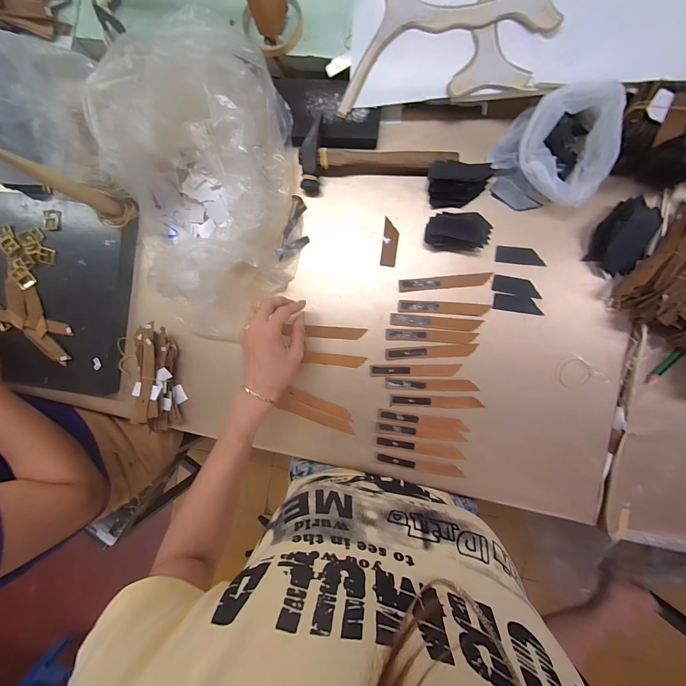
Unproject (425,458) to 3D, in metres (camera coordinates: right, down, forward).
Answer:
(0.118, 0.163, 0.426)

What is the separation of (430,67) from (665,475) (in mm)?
612

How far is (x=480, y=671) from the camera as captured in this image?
0.174 m

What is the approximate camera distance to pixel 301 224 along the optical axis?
44.9 centimetres

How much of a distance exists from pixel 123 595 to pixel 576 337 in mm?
538

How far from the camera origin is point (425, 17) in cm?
38.0

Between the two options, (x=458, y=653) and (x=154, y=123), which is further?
(x=154, y=123)

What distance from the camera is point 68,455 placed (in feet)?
1.479

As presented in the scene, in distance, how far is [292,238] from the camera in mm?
442

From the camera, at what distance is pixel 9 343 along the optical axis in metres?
0.460

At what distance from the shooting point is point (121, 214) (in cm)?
45.2

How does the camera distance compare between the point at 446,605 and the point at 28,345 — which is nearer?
the point at 446,605

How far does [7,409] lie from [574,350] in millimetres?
784

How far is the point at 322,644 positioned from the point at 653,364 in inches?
19.28

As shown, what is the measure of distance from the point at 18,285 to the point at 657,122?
86.8 cm

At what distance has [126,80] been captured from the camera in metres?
0.359

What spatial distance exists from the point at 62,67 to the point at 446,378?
669 millimetres

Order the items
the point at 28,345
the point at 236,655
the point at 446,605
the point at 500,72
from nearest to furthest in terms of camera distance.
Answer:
the point at 236,655 < the point at 446,605 < the point at 500,72 < the point at 28,345

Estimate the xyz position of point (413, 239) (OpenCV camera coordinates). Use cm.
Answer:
(10.1, -14.9, 43.0)

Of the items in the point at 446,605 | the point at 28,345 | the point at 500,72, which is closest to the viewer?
the point at 446,605

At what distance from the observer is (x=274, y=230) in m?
0.430

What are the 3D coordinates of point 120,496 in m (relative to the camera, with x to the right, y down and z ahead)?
(-0.425, 0.294, 0.575)
